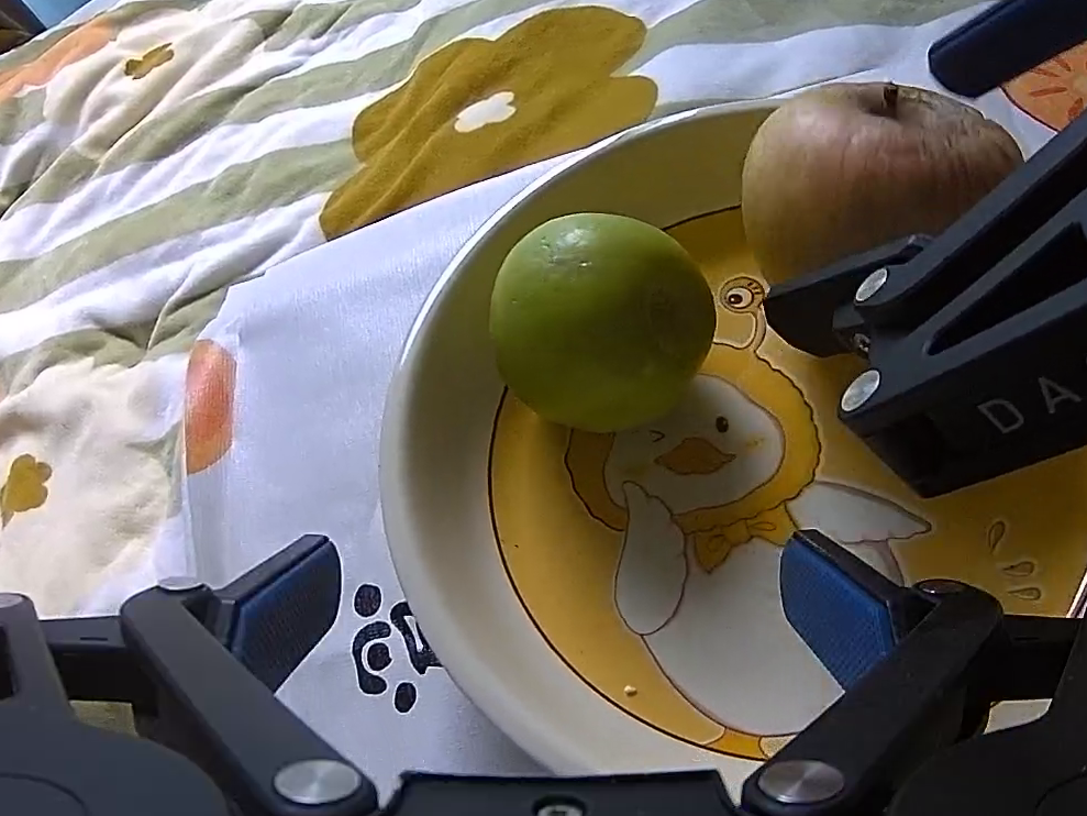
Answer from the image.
For a 0.12 m opening, is the green fruit narrow enough? Reply YES or NO.

YES

